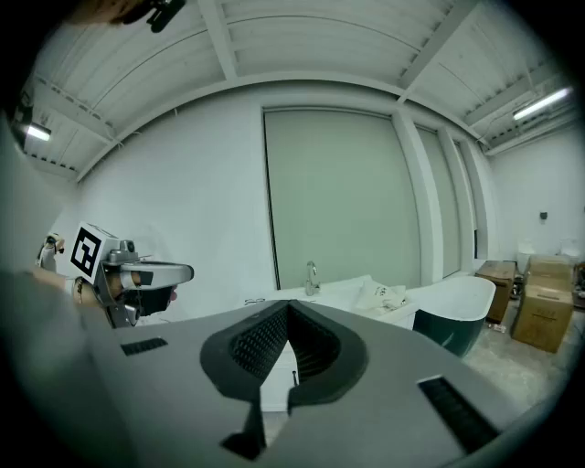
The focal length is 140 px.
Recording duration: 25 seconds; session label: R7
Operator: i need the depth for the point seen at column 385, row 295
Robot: The point seen at column 385, row 295 sits 26 inches from the camera.
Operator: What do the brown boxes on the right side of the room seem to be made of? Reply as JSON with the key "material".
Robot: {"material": "cardboard"}
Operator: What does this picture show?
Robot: A fisheye view from a gripper in a white-walled room, with a faucet, a bathtub, cardboard boxes and another hand-held device with a square black-and-white marker.
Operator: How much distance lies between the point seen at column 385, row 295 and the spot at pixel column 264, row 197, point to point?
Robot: The Euclidean distance from the point seen at column 385, row 295 to the spot at pixel column 264, row 197 measures 41 inches.
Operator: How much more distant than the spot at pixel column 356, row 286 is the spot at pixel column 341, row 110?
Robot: Seen from the camera, the spot at pixel column 341, row 110 lies further off than the spot at pixel column 356, row 286 by about 11 inches.
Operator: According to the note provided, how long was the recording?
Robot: The recording lasted 25 seconds.
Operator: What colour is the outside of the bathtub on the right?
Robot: Dark green
